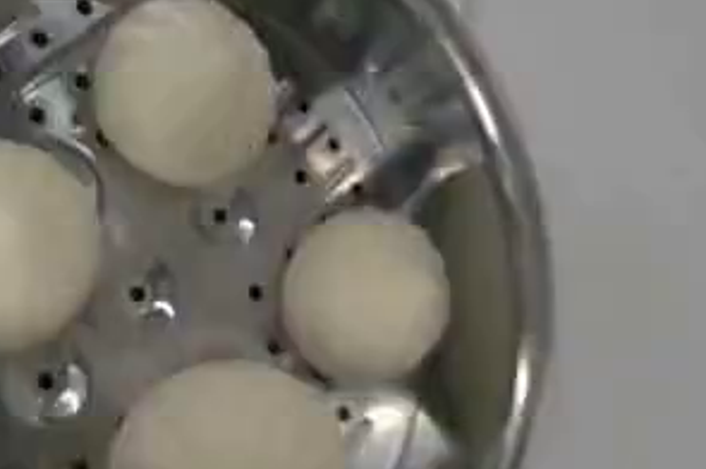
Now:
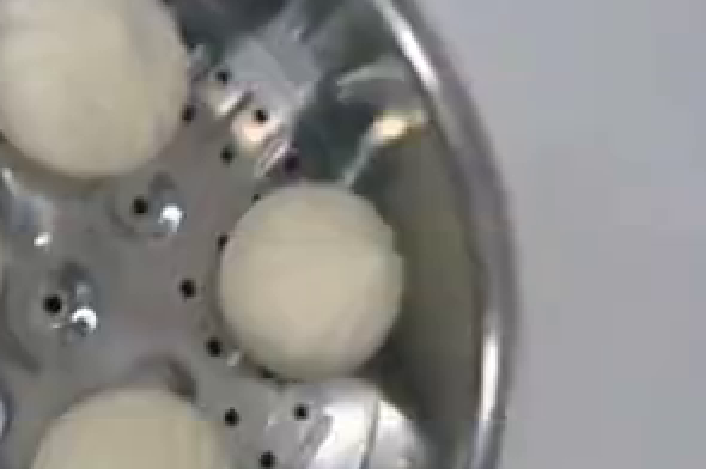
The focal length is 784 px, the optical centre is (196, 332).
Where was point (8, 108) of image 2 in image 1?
[117, 119]
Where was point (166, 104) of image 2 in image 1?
[254, 128]
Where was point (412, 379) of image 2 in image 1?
[449, 391]
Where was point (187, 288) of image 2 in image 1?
[255, 292]
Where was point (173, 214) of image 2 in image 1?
[248, 225]
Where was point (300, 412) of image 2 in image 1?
[343, 413]
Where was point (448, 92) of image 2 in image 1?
[504, 137]
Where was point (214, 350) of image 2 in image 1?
[272, 349]
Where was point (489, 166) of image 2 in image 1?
[536, 209]
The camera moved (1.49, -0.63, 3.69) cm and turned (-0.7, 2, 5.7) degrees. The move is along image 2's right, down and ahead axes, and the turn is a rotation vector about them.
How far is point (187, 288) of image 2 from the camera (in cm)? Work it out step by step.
Match in image 1: (255, 292)
Lens distortion: small
Without the rotation = (255, 292) rotated by (0.7, -2, -5.7) degrees = (223, 278)
Parallax in x = 223 - 187 = 36 px
Pixels from centre = 223 - 196 = 27 px
Depth = (focal length * move right - pixels from centre * move ahead) / parallax = (784 * 1.49 - 27 * 3.69) / 36 = (1168.16 - 99.63) / 36 = 1068.53 / 36 = 29.7 cm
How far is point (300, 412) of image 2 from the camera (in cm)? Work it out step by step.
Match in image 1: (343, 413)
Lens distortion: small
Without the rotation = (343, 413) rotated by (0.7, -2, -5.7) degrees = (322, 389)
Parallax in y = 389 - 412 = -23 px
Pixels from centre = 389 - 332 = 57 px
Depth = (focal length * move down - pixels from centre * move ahead) / parallax = (784 * (-0.63) - 57 * 3.69) / (-23) = (-493.92 - 210.33) / (-23) = -704.25 / (-23) = 30.6 cm
